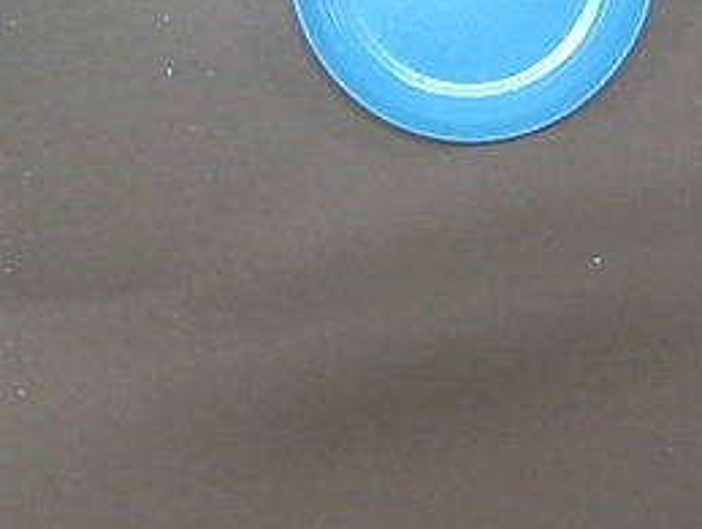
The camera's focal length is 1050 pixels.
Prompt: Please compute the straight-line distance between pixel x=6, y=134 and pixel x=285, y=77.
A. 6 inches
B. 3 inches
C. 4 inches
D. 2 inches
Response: A

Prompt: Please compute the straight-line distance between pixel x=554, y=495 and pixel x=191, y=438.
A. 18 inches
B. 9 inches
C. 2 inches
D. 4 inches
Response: B

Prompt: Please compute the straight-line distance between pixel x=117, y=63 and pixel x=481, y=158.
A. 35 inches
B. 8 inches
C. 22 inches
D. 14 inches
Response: B

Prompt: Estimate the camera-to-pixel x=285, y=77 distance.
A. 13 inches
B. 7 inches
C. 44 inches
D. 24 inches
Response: D

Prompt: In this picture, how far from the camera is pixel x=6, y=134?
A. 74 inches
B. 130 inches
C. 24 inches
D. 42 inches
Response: C

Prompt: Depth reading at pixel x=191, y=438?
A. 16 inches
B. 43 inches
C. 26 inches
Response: C

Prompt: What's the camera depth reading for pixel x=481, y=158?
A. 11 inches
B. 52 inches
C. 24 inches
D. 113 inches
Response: C

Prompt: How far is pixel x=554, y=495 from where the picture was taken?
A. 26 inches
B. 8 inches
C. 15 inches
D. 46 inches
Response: A

